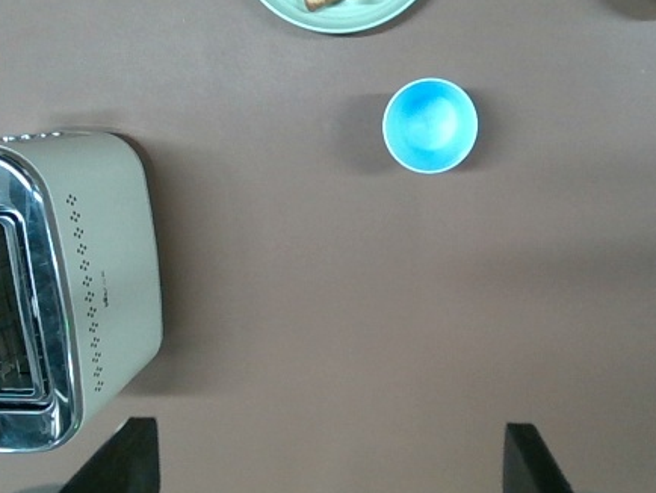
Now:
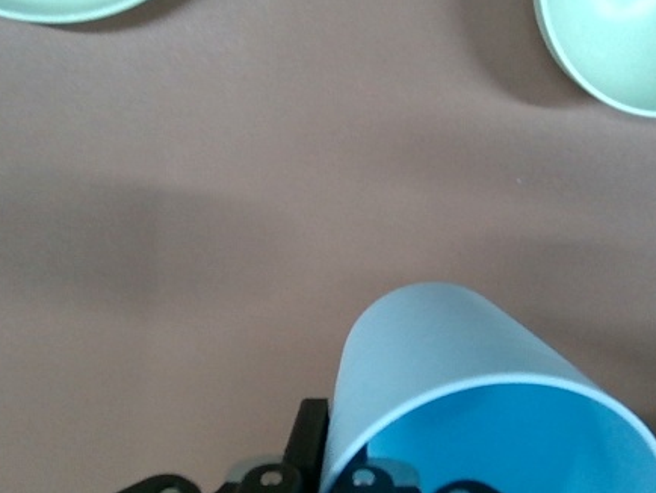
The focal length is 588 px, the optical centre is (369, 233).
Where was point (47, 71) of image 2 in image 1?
[350, 62]
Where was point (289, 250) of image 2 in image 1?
[501, 143]
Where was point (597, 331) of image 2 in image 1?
out of view
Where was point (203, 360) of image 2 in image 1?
[456, 224]
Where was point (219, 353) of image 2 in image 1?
[466, 218]
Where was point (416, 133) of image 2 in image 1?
[570, 54]
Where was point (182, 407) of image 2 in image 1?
[446, 258]
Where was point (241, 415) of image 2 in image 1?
[484, 258]
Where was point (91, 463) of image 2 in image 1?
[394, 304]
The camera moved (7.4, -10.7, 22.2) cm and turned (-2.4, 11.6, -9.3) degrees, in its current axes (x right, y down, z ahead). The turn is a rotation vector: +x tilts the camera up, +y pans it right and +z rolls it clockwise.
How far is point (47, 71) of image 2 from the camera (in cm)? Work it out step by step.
Match in image 1: (350, 62)
Lens distortion: small
Corrected for the turn = (350, 62) rotated by (2.4, -11.6, 9.3) degrees = (259, 20)
Parallax in x = 259 - 47 = 212 px
Pixels from centre = 259 - 369 = -110 px
Depth = (focal length · move right - pixels from centre · move ahead) / parallax = (588 · 7.4 - (-110) · 22.2) / 212 = (4351.2 - (-2442)) / 212 = 6793.2 / 212 = 32.0 cm
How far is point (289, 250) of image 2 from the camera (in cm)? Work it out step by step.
Match in image 1: (501, 143)
Lens distortion: small
Corrected for the turn = (501, 143) rotated by (2.4, -11.6, 9.3) degrees = (395, 133)
Parallax in y = 133 - 250 = -117 px
Pixels from centre = 133 - 233 = -100 px
Depth = (focal length · move down - pixels from centre · move ahead) / parallax = (588 · (-10.7) - (-100) · 22.2) / (-117) = (-6291.6 - (-2220)) / (-117) = -4071.6 / (-117) = 34.8 cm
